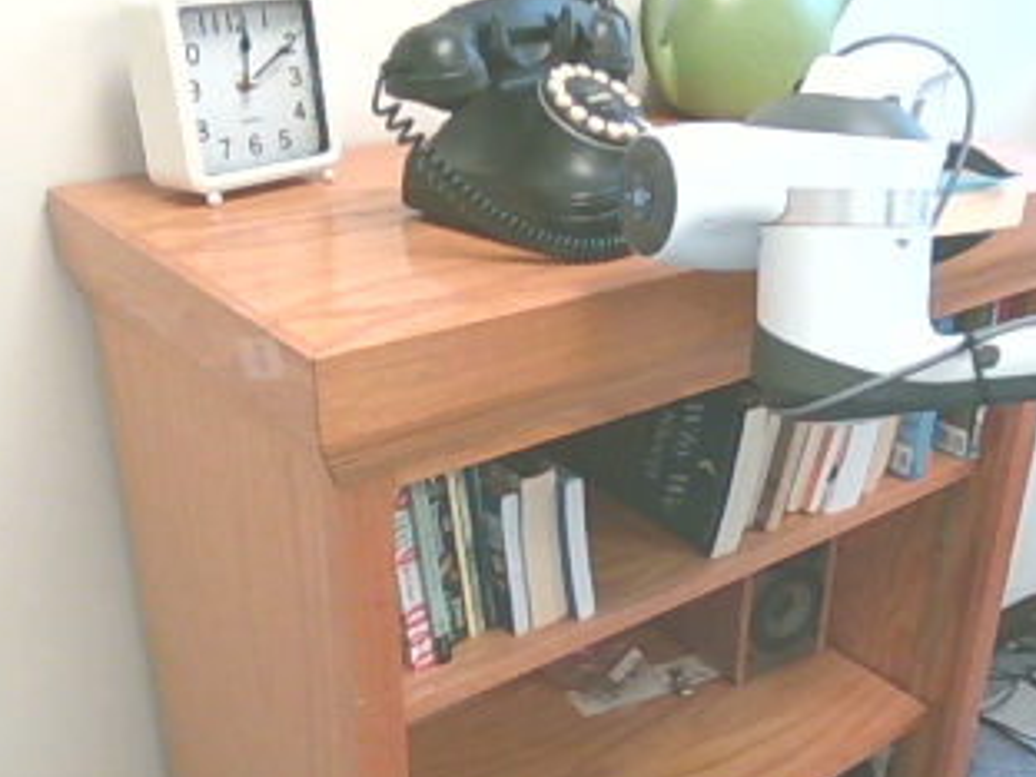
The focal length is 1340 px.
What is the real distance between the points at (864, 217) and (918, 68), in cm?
18.3
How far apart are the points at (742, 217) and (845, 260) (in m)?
0.065
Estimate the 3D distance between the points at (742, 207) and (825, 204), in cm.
4.8
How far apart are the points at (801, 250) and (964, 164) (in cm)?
27.5
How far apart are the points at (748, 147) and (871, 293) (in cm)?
10.4
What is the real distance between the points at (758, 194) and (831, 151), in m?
0.046
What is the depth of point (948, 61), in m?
0.852
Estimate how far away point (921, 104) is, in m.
0.860
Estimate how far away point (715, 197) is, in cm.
73.1
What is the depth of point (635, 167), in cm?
76.1
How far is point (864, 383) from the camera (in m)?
0.721
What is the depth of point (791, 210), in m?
0.717
